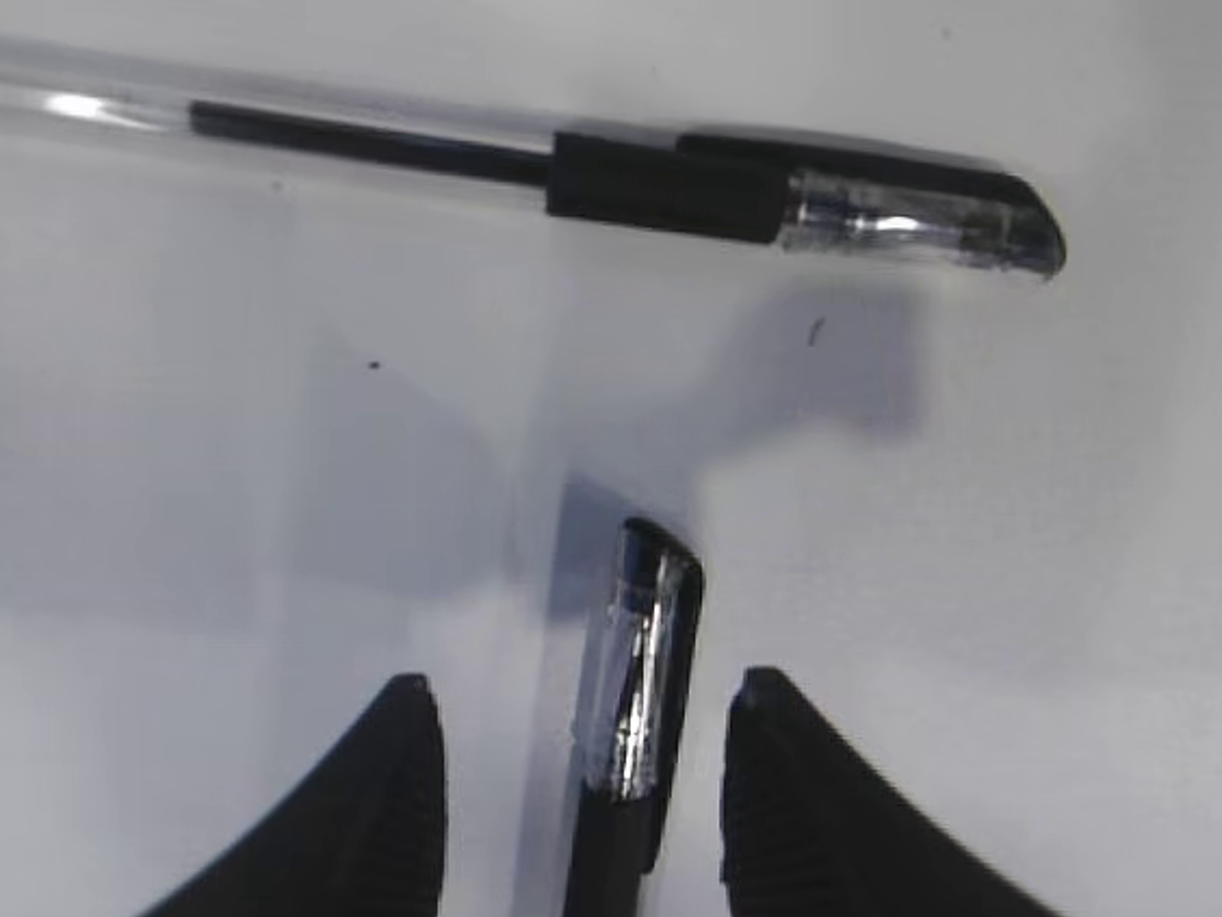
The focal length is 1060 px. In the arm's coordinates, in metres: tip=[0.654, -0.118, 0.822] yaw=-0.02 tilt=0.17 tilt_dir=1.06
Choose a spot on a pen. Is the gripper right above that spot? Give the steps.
Pen: pixel (631, 716)
Going straight down, the gripper lands at: (558, 605)
Gap right in the picture ≈ 0.009 m
Gap up in the picture ≈ -0.014 m
Picture right, in the arm's axes = (cos(yaw), sin(yaw)) = (cos(-0.02), sin(-0.02)) = (1.000, -0.020)
Picture up, in the arm's axes = (-sin(yaw), cos(yaw)) = (0.020, 1.000)
Move = gap right × picture right + gap up × picture up = 0.009 × (1.000, -0.020) + (-0.014) × (0.020, 1.000) = (0.009, -0.014) m
Goal = tip + move = (0.654, -0.118) + (0.009, -0.014) = (0.663, -0.132) m
Length of the move = √(0.009² + (-0.014)²) = 0.017 m
Lined up (within 0.02 m)? 0.017 < 0.02, so yes
